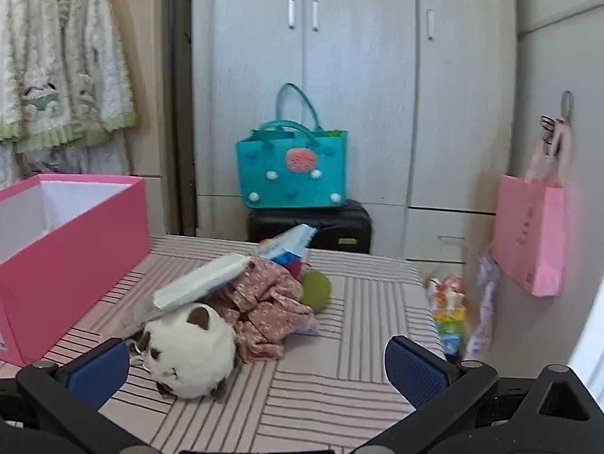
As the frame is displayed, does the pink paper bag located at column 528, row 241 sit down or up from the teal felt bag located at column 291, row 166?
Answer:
down
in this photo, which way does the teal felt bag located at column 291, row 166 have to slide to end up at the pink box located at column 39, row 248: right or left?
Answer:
left
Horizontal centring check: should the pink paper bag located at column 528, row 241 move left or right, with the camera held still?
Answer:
left
